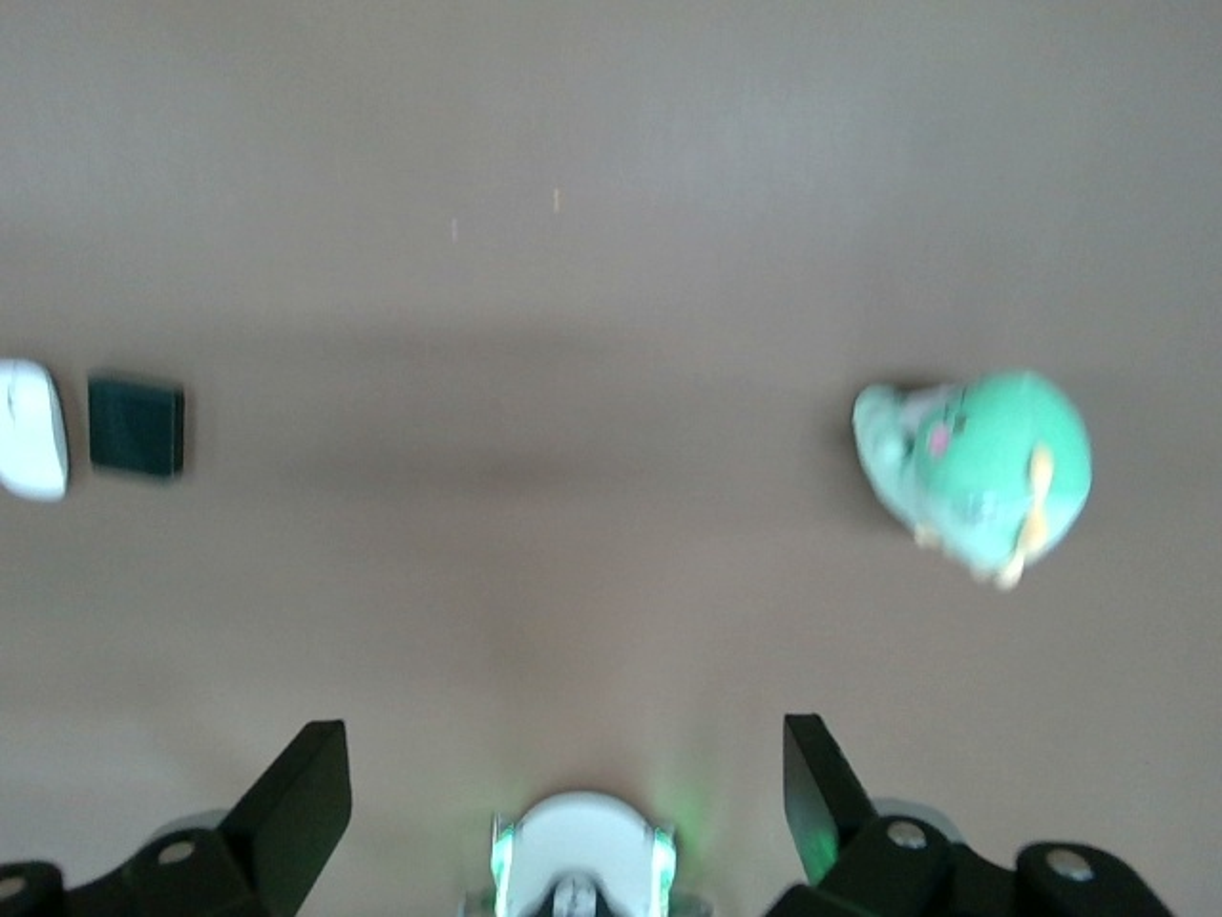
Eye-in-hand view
The breadth of the phone is about 7.9cm.
In the real scene, the mouse @ (29,430) and the phone @ (138,426) are separated by 10.0cm, point to point.
From the lens, the phone is about 61.6cm away.
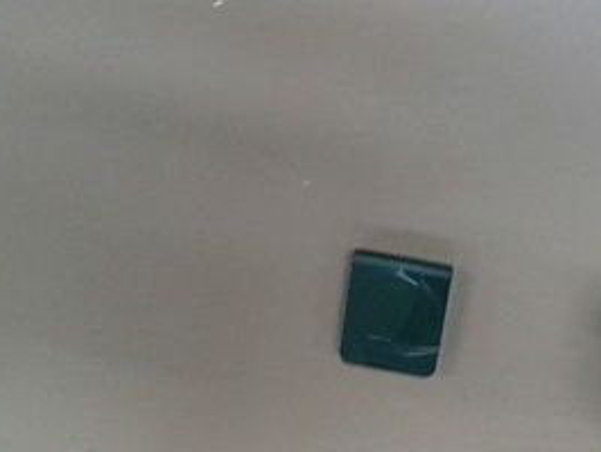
From the lens, the phone is about 62.5cm away.
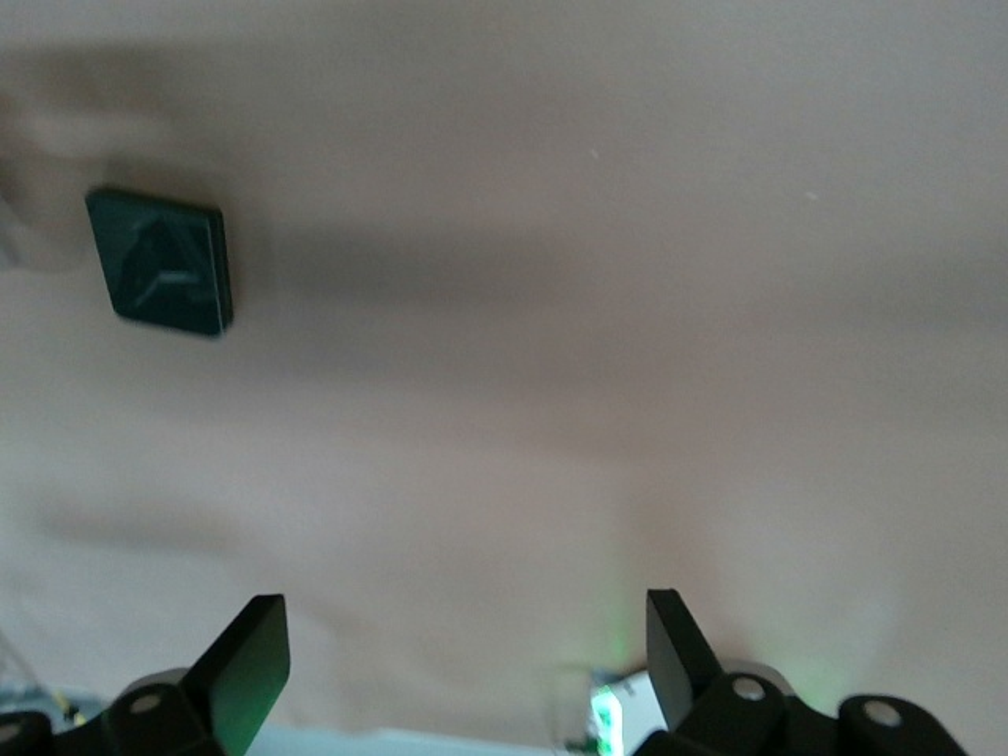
From the lens, the phone is about 35.4cm away.
